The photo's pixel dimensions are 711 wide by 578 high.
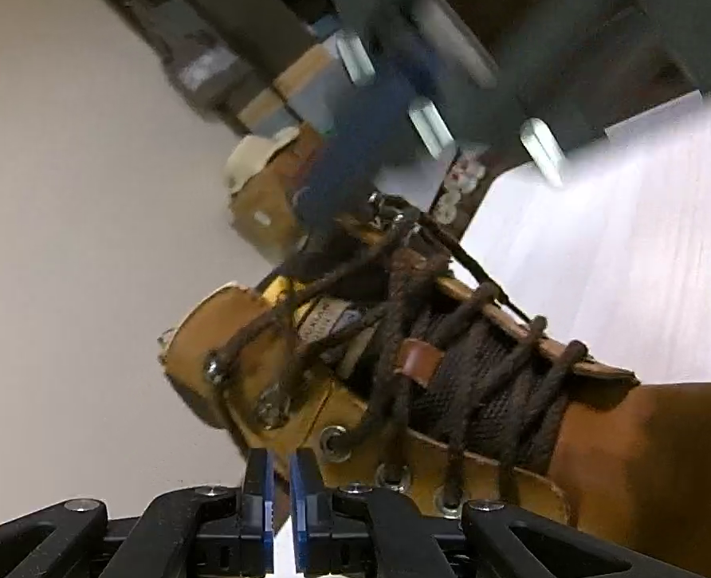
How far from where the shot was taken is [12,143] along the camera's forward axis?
1.706 meters

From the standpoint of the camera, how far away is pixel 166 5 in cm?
244.6

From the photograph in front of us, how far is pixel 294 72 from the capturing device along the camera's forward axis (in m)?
2.622

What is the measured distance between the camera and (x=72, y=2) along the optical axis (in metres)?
2.076

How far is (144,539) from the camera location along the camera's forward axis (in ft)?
0.265

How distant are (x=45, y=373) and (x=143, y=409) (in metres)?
0.334

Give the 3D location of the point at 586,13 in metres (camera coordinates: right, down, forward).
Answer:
(0.054, -0.062, 0.119)

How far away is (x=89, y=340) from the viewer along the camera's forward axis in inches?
66.78

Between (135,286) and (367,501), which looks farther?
(135,286)

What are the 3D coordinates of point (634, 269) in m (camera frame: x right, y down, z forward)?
(0.192, -0.015, 0.379)

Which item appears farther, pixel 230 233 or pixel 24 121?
pixel 230 233

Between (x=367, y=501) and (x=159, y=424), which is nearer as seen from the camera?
(x=367, y=501)

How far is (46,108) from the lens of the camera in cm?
184.4

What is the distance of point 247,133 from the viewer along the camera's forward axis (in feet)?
8.429

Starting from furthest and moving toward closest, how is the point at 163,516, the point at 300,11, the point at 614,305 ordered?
1. the point at 300,11
2. the point at 614,305
3. the point at 163,516

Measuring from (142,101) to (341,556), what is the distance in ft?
7.778

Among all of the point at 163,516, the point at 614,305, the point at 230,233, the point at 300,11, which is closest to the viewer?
the point at 163,516

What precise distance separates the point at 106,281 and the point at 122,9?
1.309 m

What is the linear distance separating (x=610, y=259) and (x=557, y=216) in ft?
0.350

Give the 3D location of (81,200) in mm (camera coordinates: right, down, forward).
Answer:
(-906, -304, 1837)

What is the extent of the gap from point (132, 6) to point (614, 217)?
98.79 inches

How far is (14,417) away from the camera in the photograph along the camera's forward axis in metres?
1.445

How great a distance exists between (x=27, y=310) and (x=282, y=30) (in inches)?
67.33
